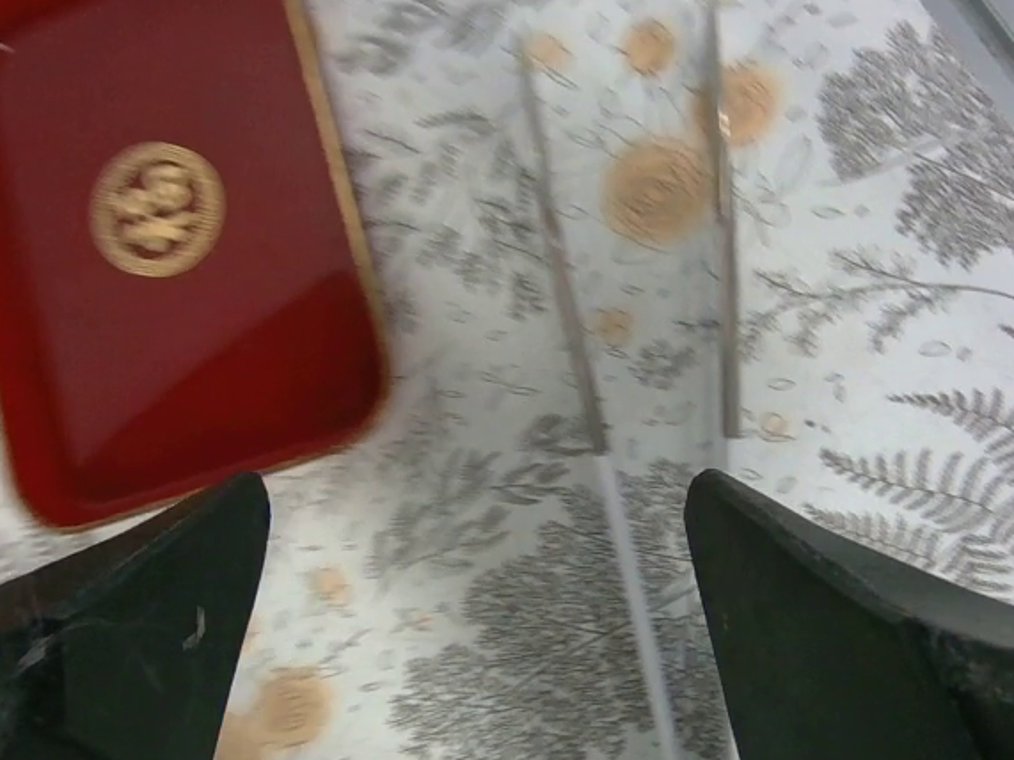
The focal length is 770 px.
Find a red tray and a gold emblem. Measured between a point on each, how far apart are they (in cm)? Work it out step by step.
Red tray: at (171, 274), depth ≈ 31.4 cm
Gold emblem: at (160, 197), depth ≈ 31.7 cm
Gap in the image plane ≈ 3.3 cm
Depth gap = 31.7 − 31.4 = 0.3 cm
Total distance = √(gap in the image plane² + depth gap²) = √(3.3² + 0.3²) = 3.3 cm
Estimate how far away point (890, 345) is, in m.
0.262
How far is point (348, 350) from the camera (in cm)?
29.8
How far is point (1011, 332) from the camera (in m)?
0.255
